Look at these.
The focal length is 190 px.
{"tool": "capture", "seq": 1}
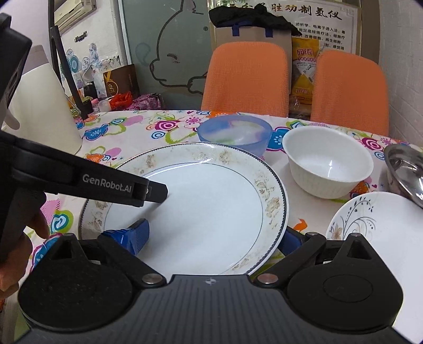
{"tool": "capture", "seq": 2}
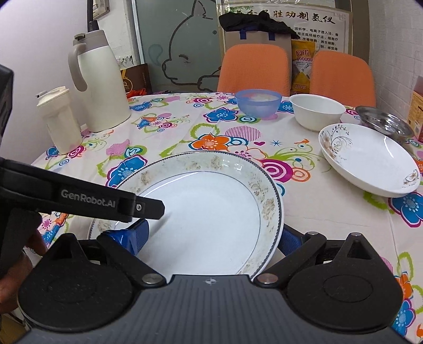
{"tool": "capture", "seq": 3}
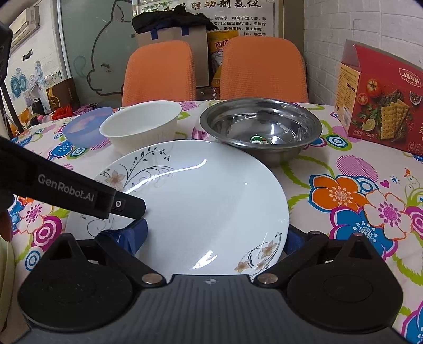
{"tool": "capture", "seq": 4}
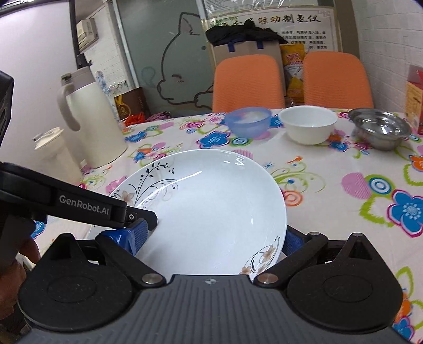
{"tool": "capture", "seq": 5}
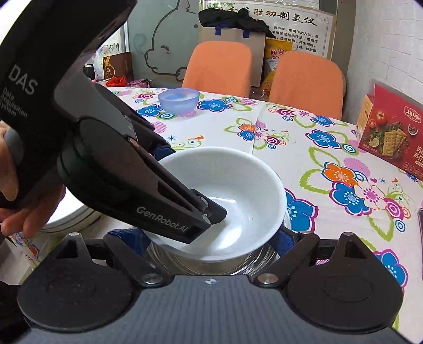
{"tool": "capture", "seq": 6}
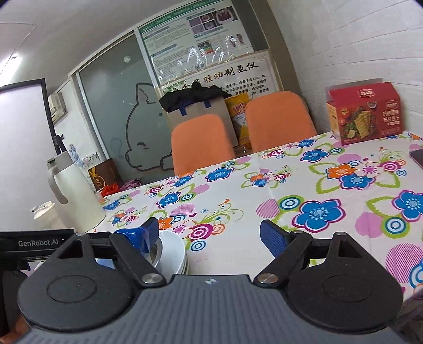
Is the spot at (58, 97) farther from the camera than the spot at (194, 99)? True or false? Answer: True
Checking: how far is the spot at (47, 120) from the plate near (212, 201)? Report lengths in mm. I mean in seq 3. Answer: Around 1631 mm
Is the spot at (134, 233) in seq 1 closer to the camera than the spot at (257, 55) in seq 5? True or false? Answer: True
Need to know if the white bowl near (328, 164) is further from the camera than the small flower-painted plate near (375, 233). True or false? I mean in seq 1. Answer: True
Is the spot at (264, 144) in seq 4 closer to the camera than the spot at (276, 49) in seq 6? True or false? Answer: True
